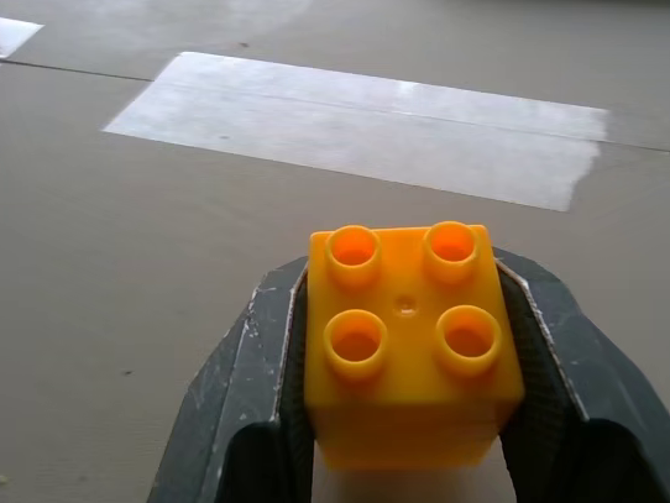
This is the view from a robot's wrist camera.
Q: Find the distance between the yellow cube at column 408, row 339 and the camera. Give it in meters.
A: 0.07 m
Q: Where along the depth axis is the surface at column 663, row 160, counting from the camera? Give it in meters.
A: 0.16 m
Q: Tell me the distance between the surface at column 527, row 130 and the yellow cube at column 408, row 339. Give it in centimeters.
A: 13 cm
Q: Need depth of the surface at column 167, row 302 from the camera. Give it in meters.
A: 0.12 m
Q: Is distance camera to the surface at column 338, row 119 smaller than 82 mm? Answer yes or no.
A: no
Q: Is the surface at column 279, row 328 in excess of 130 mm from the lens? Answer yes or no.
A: no
